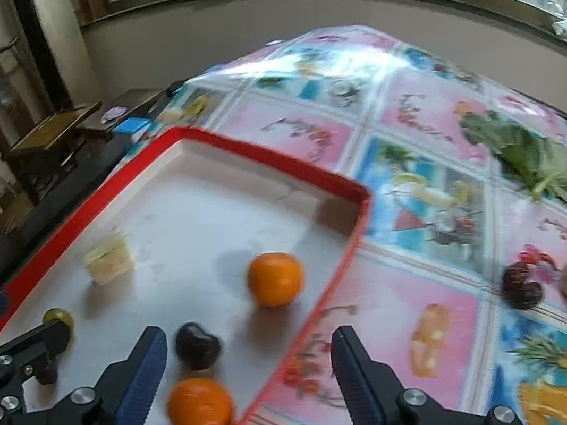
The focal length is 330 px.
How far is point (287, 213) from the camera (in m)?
0.248
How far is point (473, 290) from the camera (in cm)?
18.8
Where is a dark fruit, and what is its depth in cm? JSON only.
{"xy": [196, 347], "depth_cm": 17.0}
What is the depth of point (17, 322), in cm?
20.9
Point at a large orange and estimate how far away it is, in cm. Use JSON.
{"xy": [276, 275], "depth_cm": 18.3}
